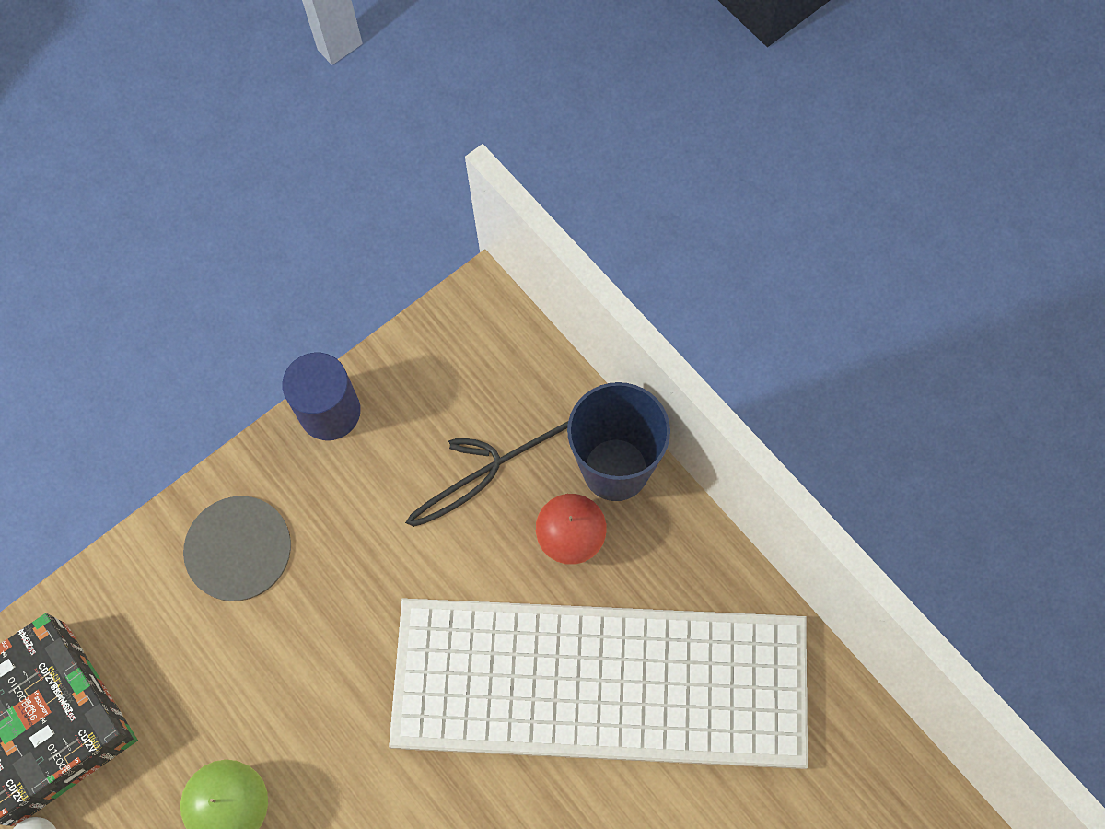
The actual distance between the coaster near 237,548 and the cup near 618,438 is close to 36 centimeters.
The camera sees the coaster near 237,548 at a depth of 124 centimeters.
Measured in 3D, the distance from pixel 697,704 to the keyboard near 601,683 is 8 centimeters.
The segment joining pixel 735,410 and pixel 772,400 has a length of 6 centimeters.
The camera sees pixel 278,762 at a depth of 118 centimeters.
